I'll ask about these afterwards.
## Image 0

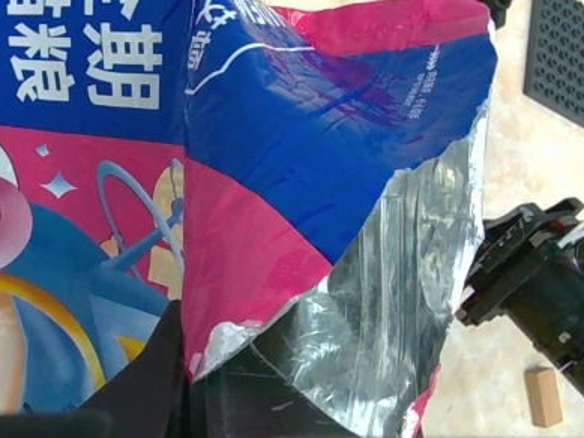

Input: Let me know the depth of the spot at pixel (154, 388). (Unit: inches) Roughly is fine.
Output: 4 inches.
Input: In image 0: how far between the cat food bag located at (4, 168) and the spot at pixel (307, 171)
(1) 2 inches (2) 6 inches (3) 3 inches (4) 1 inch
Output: 3
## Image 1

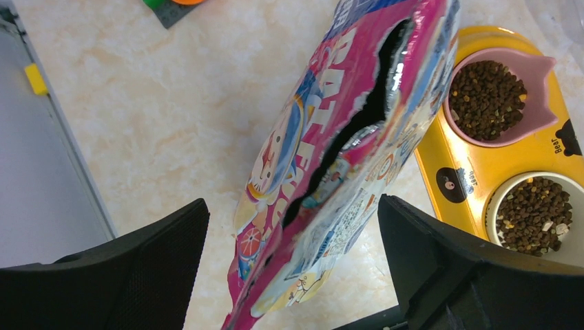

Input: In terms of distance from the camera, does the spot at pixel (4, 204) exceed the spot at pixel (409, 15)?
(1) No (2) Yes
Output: 2
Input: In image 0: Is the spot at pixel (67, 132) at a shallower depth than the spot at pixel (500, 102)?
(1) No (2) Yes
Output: 2
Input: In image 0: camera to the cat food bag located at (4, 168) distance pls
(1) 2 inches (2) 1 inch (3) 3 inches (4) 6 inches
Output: 4
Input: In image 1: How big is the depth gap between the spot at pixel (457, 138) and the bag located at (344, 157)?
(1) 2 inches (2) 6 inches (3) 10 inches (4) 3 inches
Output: 3
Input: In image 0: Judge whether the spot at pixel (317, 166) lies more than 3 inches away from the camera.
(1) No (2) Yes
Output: 2
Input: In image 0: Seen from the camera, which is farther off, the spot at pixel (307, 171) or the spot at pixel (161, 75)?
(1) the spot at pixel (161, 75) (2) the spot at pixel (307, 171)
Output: 1
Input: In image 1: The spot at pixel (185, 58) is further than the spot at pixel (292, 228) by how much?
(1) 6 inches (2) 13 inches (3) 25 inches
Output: 2
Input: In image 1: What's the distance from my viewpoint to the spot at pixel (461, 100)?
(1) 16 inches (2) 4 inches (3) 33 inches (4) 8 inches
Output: 1
